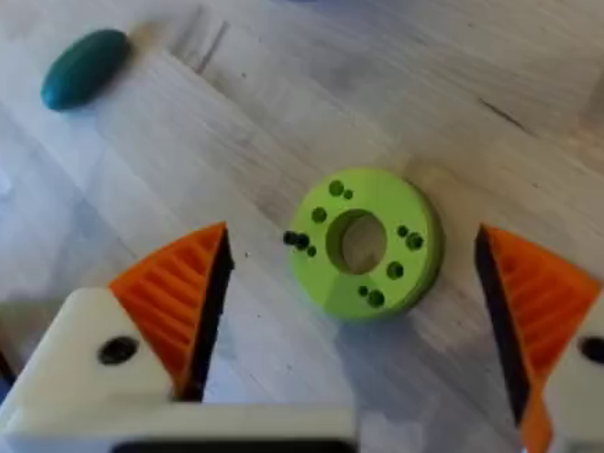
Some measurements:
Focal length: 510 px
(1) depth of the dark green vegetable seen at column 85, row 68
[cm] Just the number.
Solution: 40.6
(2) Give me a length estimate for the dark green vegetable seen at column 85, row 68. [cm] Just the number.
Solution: 8.8
